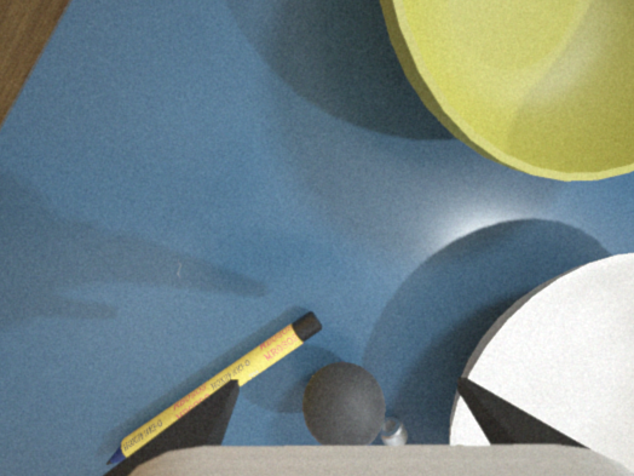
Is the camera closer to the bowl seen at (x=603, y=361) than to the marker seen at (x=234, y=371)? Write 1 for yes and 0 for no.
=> 0
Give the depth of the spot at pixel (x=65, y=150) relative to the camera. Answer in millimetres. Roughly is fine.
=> ~147 millimetres
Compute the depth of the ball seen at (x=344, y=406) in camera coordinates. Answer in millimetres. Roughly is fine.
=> ~155 millimetres
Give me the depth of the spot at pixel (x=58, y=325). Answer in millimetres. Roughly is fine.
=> ~160 millimetres
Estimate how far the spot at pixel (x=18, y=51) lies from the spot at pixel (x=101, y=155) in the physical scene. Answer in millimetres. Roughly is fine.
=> ~398 millimetres
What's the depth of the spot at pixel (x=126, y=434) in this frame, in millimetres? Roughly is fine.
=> ~177 millimetres
